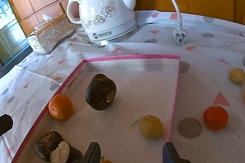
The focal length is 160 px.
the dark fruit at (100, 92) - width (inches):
1.5
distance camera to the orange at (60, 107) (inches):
8.2
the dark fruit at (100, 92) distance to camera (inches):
7.7
